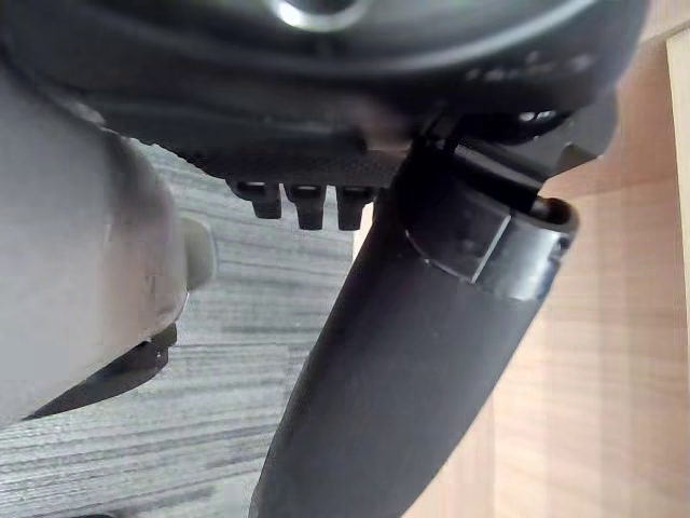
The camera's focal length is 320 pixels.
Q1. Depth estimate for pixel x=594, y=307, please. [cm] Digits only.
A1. 56.5

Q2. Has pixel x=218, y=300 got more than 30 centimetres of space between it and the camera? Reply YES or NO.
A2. YES

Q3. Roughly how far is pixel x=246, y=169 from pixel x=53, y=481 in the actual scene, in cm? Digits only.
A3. 48.8

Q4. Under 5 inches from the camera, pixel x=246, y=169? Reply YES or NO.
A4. YES

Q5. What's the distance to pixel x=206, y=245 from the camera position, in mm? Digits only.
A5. 135

